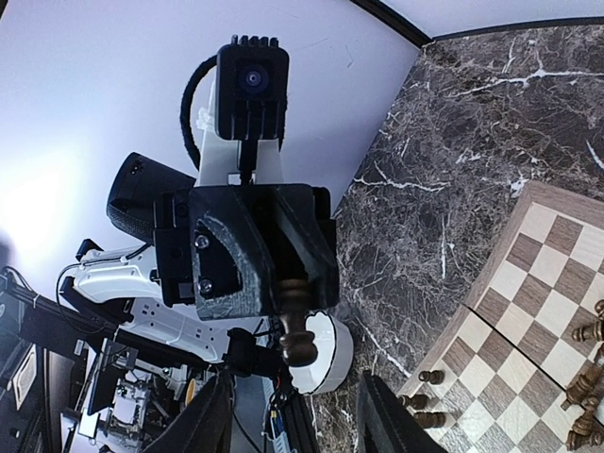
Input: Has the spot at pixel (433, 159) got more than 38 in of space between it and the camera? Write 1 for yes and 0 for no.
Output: 0
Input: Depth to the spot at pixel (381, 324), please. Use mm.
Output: roughly 428 mm
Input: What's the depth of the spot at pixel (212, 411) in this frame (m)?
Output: roughly 0.075 m
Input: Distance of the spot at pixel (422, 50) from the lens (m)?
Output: roughly 0.593 m
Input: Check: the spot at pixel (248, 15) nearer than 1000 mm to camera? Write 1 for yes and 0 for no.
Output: 1
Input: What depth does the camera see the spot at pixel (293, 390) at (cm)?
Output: roughly 55.0 cm
